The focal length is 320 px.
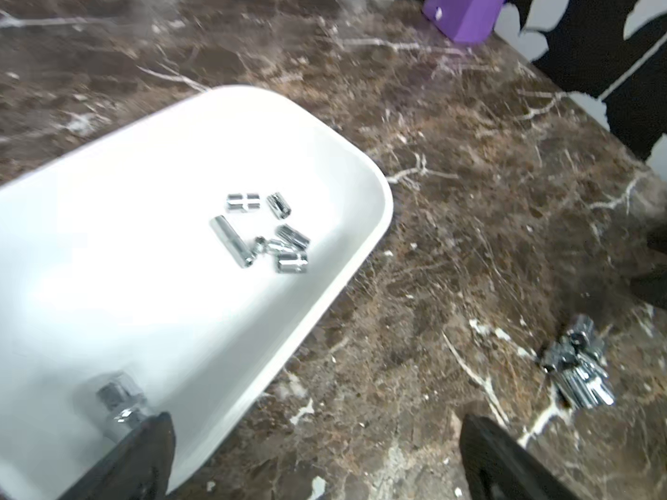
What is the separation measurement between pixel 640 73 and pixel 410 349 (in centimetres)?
63.8

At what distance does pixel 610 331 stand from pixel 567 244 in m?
0.091

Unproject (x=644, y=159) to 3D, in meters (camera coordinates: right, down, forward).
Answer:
(0.529, -0.145, 0.564)

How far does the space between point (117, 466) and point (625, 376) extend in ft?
1.216

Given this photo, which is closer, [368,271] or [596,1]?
[368,271]

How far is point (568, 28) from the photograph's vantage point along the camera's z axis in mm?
606

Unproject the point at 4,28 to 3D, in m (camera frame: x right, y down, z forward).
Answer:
(-0.335, -0.211, 0.308)

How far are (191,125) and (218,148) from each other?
35mm

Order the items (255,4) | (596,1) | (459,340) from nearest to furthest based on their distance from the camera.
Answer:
(459,340), (255,4), (596,1)

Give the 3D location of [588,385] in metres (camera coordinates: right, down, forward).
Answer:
(0.195, 0.097, 0.252)

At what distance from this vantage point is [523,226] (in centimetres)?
35.1

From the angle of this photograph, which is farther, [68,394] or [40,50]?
[40,50]

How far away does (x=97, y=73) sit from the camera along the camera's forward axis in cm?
30.8

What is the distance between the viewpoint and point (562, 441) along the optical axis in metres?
0.237

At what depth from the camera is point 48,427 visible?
0.512 feet

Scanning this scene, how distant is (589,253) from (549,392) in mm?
179

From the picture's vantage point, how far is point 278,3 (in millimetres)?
484

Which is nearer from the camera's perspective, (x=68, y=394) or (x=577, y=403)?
(x=68, y=394)

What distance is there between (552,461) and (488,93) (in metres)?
0.460

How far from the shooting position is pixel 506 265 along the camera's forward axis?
31.4cm

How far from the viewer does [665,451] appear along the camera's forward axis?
25.5cm

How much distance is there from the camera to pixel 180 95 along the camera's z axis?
323 millimetres

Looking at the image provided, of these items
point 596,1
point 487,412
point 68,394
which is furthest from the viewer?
point 596,1
